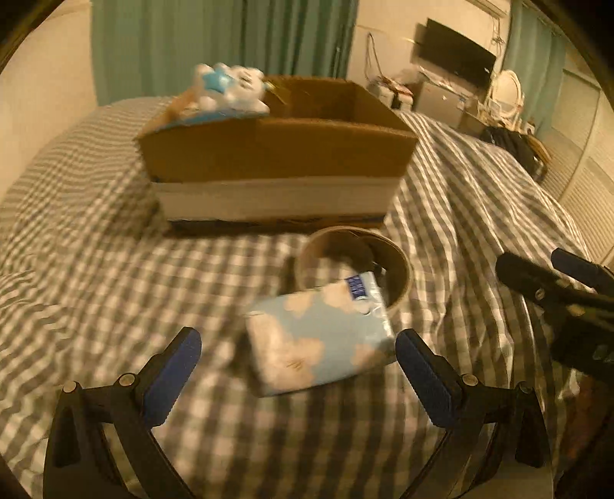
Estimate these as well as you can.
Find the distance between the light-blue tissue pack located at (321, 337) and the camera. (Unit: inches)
Around 4.4in.
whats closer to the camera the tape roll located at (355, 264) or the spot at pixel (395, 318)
The spot at pixel (395, 318).
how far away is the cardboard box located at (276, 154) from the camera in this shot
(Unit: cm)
It's roughly 14.6cm from the lens.
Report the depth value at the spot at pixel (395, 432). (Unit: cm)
10.4cm, roughly.
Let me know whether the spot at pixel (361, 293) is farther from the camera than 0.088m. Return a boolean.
true
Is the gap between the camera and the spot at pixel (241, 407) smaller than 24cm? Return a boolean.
true
